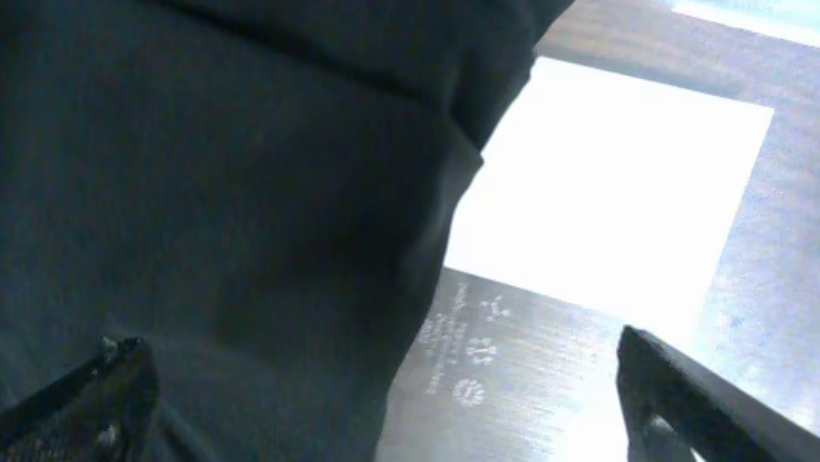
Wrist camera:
* **fingertips to the black garment at (240, 74) along approach axis:** 81 millimetres
* **the black garment at (240, 74) left or right of hand:** Left
